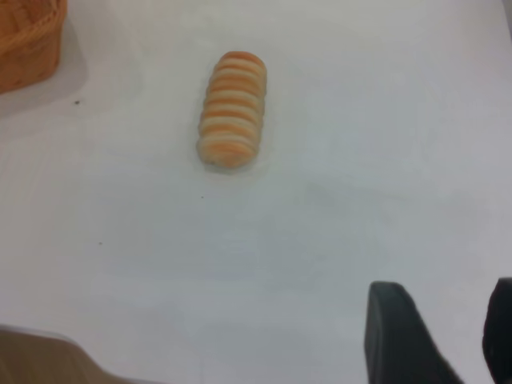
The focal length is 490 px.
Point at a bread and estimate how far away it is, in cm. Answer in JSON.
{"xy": [232, 119], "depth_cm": 48.5}
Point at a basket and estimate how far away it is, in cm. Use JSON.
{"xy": [34, 60], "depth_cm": 49.4}
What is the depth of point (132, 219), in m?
0.461
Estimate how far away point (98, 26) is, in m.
0.592
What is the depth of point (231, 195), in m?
0.484
